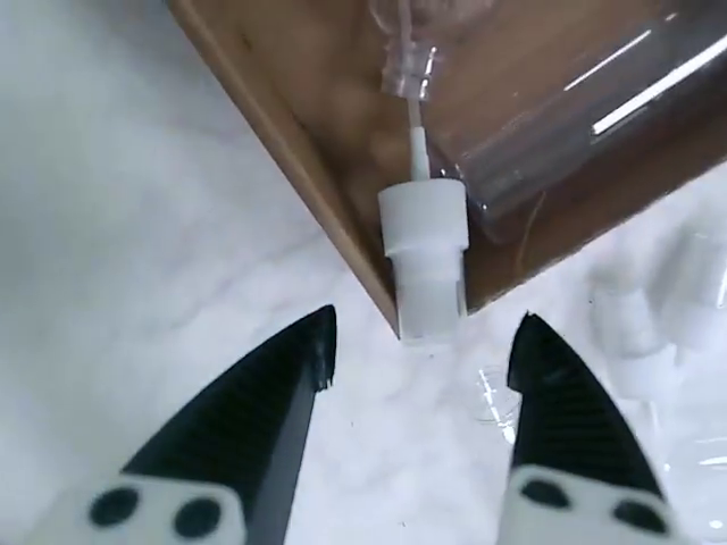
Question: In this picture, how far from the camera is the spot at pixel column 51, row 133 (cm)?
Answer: Approx. 17.1 cm.

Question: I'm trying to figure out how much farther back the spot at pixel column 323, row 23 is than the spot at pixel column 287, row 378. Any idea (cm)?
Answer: Approx. 5.2 cm.

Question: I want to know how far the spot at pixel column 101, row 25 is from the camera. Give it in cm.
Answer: Approx. 16.1 cm.

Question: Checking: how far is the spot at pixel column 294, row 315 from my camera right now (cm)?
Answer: Approx. 19.5 cm.

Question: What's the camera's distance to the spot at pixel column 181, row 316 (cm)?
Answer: Approx. 19.3 cm.

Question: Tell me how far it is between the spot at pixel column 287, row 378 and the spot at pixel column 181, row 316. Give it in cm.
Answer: Approx. 9.9 cm.

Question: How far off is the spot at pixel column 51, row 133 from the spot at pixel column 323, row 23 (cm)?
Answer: Approx. 9.8 cm.

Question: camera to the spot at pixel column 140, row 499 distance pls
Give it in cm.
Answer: Approx. 7.3 cm.

